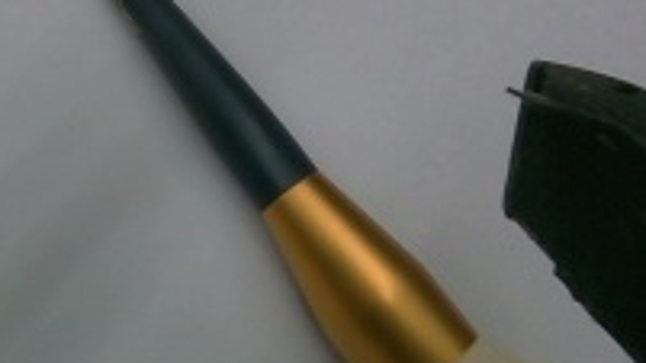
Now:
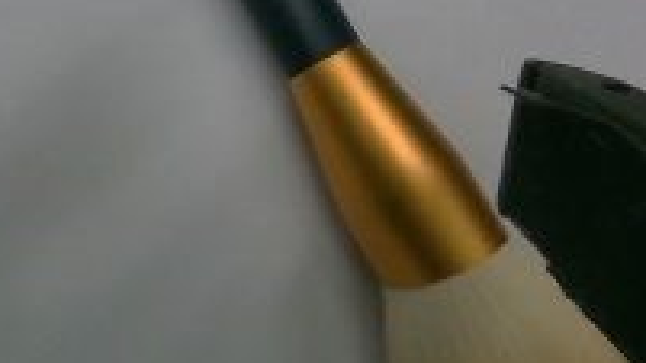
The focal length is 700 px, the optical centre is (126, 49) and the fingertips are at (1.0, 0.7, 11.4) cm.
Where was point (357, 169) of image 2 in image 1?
[332, 287]
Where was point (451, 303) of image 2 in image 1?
out of view
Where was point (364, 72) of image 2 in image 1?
[326, 198]
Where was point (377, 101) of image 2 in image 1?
[341, 223]
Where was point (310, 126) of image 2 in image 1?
[284, 251]
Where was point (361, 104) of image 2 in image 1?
[327, 227]
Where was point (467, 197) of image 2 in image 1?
[435, 305]
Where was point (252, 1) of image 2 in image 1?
[220, 145]
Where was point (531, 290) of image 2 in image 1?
out of view
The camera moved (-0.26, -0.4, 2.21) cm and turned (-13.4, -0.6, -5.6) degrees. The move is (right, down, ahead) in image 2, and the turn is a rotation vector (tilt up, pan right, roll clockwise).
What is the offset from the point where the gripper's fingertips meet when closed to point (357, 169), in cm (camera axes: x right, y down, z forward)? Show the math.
Same point in image 1: (332, 287)
Lens distortion: small
Without the rotation = (332, 287) rotated by (13.4, 0.6, 5.6) degrees = (314, 134)
Disparity in x = 314 - 357 = -43 px
Pixels from centre = 314 - 126 = 188 px
Depth = (focal length × move right - pixels from centre × move ahead) / disparity = (700 × (-0.26) - 188 × 2.21) / (-43) = (-182 - 415.48) / (-43) = -597.48 / (-43) = 13.9 cm
Right of the camera = (x - centre x) × depth / focal length = (357 - 126) × 13.9 / 700 = 4.6 cm
Down from the camera = (y - centre y) × depth / focal length = (169 - 49) × 13.9 / 700 = 2.4 cm
Offset = (right, down, depth) - fingertips = (4.6, 2.4, 13.9) - (1.0, 0.7, 11.4) = (3.6, 1.7, 2.5) cm
Would closing now pinch that exact spot? no
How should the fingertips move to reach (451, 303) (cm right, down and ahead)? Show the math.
Same point in image 1: out of view, so can't triangulate
Estimated depth ≈ 12.8 cm
Right of the camera = (x - centre x) × depth / focal length = (451 - 126) × 12.8 / 700 = 5.9 cm
Down from the camera = (y - centre y) × depth / focal length = (303 - 49) × 12.8 / 700 = 4.6 cm
Offset = (right, down, depth) - fingertips = (5.9, 4.6, 12.8) - (1.0, 0.7, 11.4) = (4.9, 3.9, 1.4) cm
Would closing now pinch that exact spot? no
